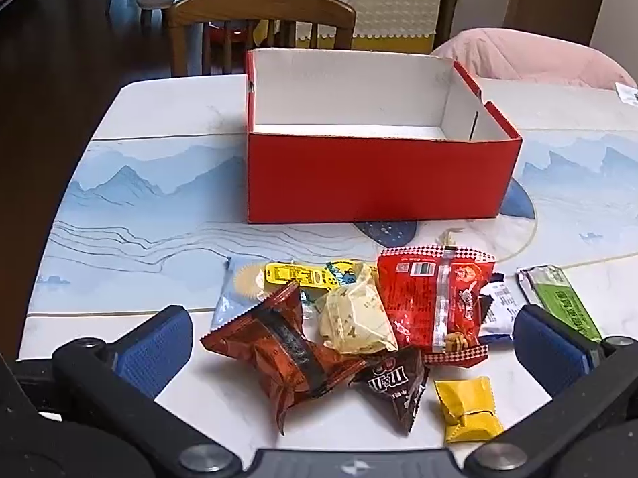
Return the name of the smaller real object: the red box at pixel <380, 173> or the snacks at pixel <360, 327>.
the snacks
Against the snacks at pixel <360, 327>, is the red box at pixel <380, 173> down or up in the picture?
up
